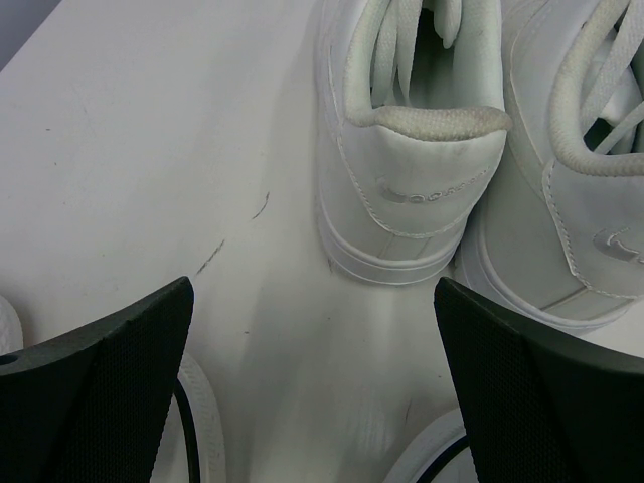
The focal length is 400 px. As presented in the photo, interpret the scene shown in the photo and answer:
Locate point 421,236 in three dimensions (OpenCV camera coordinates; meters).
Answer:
(0.038, -0.003, 0.153)

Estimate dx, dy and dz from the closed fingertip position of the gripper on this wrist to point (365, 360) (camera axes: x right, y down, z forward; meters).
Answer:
(0.024, 0.038, 0.040)

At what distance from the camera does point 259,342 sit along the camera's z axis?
19.4cm

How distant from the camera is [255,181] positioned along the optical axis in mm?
237

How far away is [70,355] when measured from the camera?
8.0cm

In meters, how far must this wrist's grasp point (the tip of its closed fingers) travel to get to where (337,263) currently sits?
0.053

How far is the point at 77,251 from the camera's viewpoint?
21.6 centimetres

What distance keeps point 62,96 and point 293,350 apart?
237mm

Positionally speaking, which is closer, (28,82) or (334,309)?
(334,309)

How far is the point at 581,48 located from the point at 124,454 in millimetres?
197

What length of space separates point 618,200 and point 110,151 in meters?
0.260

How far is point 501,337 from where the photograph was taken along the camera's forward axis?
0.097 m

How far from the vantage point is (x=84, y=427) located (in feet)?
0.264

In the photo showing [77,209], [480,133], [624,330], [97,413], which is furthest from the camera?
[77,209]

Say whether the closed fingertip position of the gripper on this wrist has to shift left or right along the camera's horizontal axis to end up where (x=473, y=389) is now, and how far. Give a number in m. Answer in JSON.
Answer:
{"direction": "right", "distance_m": 0.048}

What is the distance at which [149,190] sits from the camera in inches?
9.20

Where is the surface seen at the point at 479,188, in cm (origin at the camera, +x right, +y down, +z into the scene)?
(5.2, -1.8, 13.1)

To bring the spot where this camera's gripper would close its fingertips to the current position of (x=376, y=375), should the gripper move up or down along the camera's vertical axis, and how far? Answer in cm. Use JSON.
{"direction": "down", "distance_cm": 4.4}

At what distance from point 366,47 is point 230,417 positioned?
170mm

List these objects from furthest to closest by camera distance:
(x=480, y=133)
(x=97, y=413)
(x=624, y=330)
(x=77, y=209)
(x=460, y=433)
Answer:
(x=77, y=209), (x=624, y=330), (x=460, y=433), (x=480, y=133), (x=97, y=413)

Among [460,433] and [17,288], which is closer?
[460,433]

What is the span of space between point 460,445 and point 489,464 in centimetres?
6.3

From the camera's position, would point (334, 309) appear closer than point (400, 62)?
No

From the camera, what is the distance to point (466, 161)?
11.6cm

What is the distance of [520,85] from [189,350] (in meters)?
0.188

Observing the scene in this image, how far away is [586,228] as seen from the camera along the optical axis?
0.121 m

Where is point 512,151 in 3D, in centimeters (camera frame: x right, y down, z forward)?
(7.2, -3.5, 14.8)
